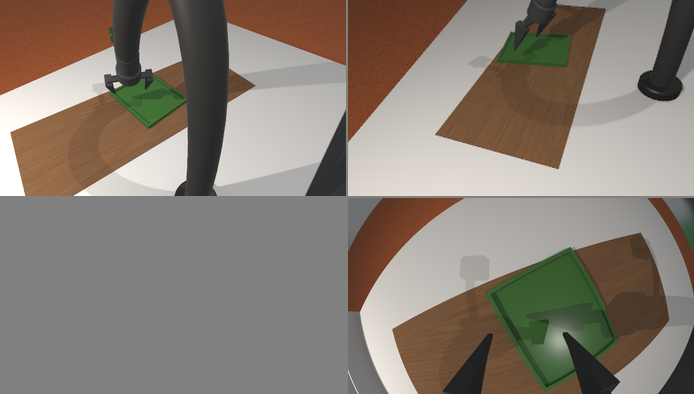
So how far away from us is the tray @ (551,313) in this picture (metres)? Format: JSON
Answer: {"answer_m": 0.193}
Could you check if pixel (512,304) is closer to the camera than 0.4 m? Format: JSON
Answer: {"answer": true}
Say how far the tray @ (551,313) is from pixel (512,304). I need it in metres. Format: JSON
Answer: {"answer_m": 0.062}
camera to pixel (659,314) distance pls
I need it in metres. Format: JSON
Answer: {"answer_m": 0.189}
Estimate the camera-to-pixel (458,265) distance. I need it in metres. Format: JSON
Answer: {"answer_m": 0.209}
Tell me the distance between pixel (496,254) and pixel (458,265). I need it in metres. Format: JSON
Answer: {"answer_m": 0.073}
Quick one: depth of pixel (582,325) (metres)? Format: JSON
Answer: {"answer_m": 0.190}
